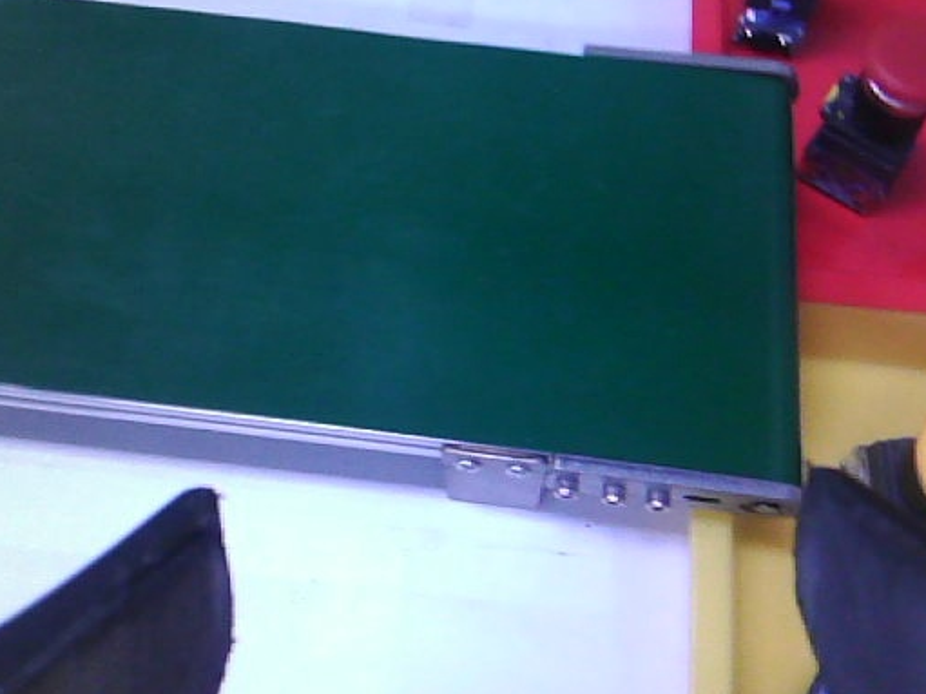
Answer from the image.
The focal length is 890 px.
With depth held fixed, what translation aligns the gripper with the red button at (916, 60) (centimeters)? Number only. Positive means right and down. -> (+14.3, -3.9)
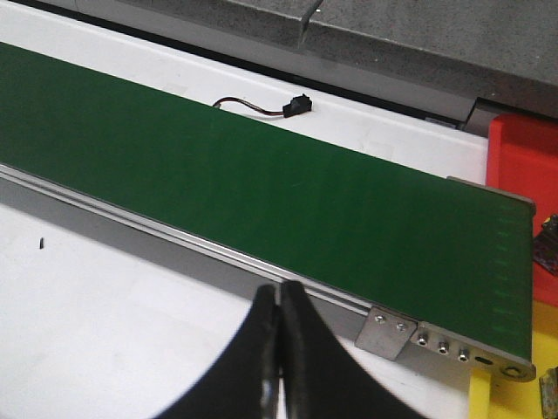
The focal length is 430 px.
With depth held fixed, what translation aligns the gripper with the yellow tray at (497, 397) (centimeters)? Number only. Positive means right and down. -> (+16.9, +19.3)
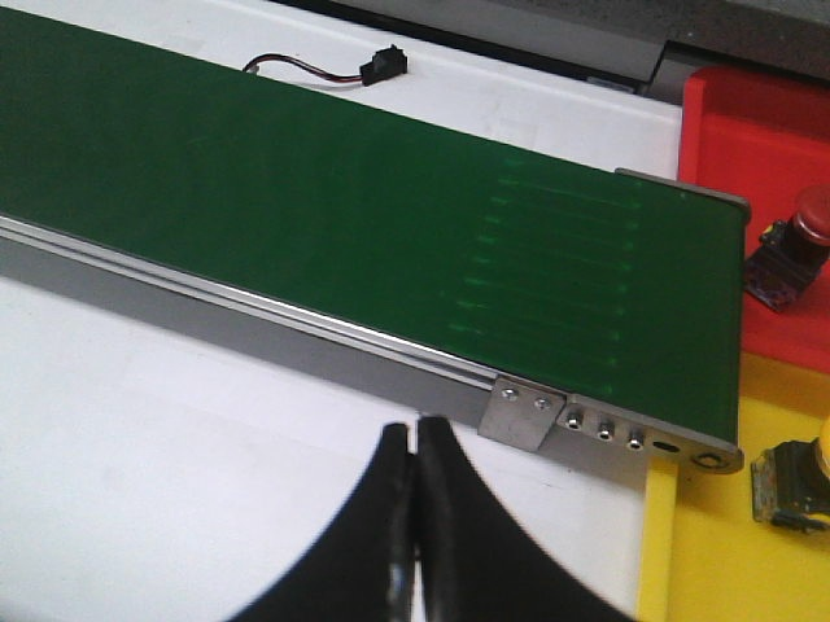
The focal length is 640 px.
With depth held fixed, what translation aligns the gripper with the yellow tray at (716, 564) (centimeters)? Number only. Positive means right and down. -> (+14.8, +16.7)
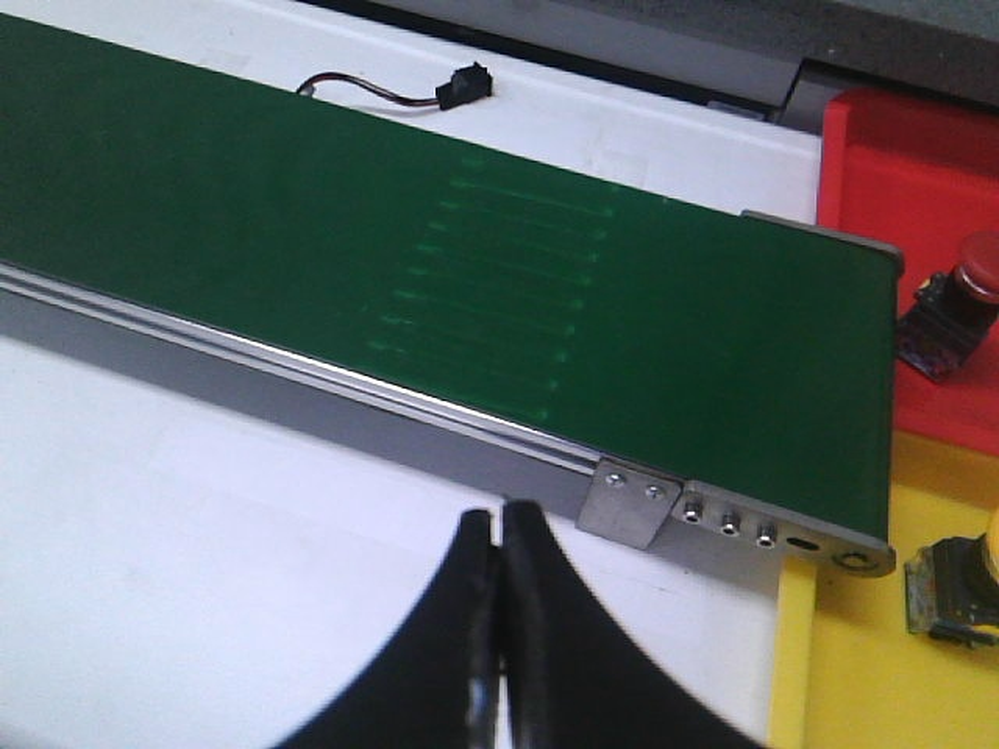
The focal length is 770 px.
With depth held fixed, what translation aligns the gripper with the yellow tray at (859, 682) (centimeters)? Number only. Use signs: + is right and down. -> (+14.7, +16.9)
